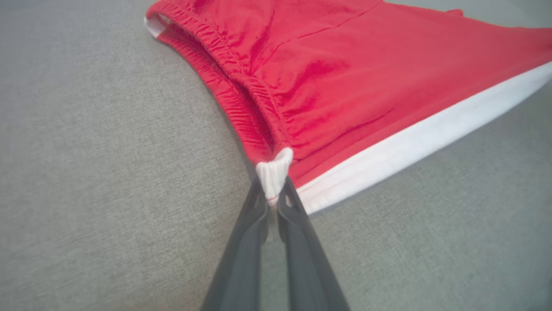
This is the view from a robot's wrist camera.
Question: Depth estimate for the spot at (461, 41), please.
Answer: 218 millimeters

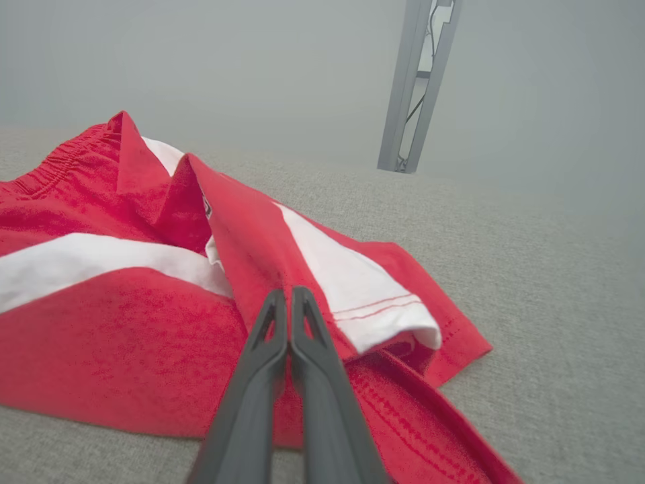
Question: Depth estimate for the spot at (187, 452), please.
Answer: 104 millimeters

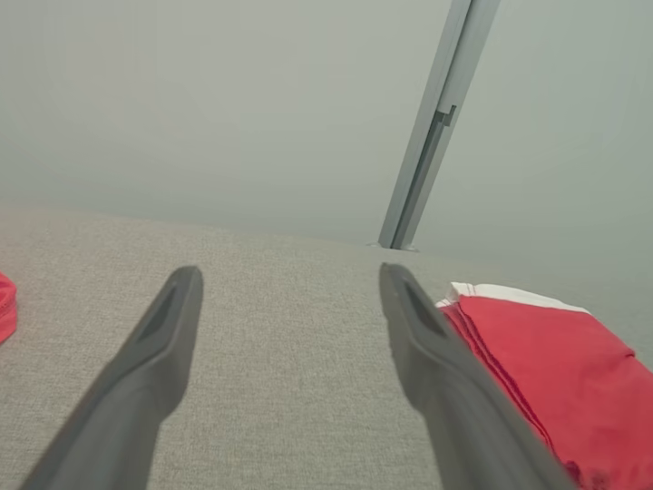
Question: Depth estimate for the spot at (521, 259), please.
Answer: 893 millimeters

